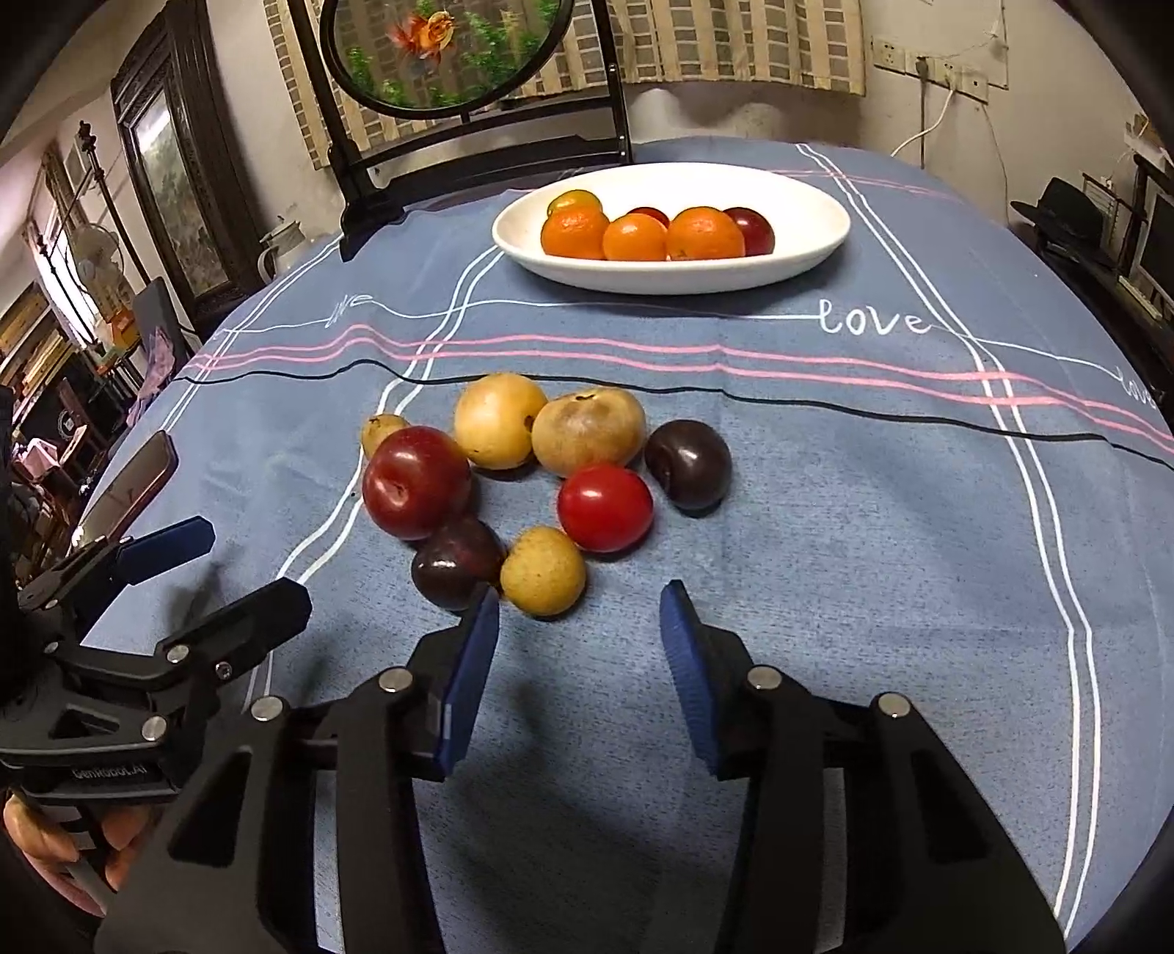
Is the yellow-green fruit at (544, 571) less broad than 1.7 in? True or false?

True.

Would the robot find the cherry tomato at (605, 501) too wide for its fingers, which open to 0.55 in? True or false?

True.

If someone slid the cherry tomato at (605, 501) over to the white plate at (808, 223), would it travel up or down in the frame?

Up.

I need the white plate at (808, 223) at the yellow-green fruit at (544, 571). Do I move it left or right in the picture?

Left.

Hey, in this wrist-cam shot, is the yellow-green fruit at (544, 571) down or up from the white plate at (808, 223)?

Down.

